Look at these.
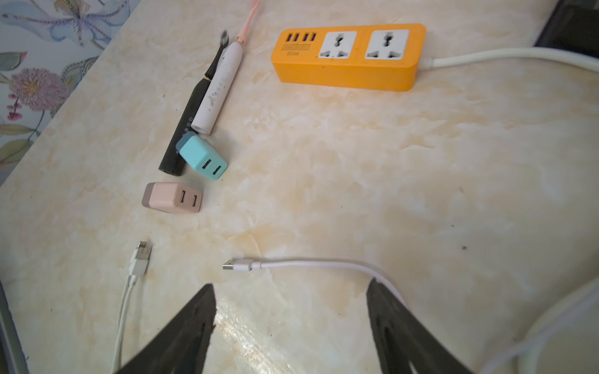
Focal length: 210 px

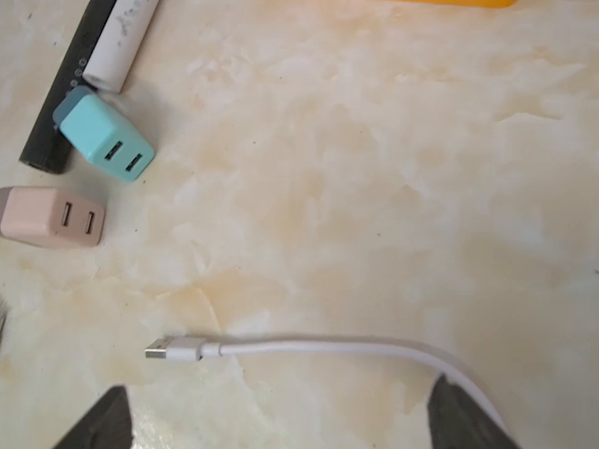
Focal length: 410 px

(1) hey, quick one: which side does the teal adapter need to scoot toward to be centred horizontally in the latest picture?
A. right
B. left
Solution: A.
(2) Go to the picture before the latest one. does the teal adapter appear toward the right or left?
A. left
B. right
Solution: A.
